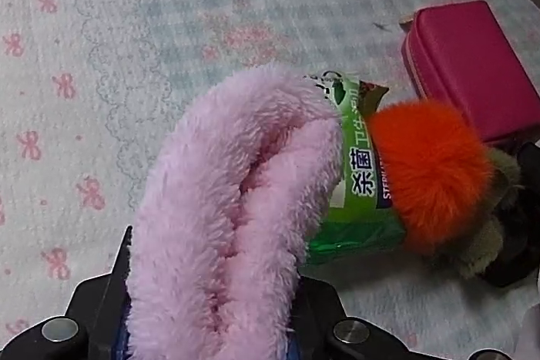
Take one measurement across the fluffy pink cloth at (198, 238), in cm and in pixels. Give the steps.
True span ~ 3.2 cm
Endpoints: (135, 221), (297, 266)
Apparent span = sqrt((297 - 135)**2 + (266 - 221)**2) = 168 px
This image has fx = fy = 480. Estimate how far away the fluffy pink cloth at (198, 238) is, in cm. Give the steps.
Distance = focal length * true span / apparent span = 480 * 3.2 / 168 = 9.1 cm
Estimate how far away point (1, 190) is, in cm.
20.9
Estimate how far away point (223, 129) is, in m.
0.091
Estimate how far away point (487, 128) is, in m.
0.228
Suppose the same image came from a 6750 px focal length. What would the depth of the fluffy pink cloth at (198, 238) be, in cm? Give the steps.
Distance = focal length * true span / apparent span = 6750 * 3.2 / 168 = 128.6 cm
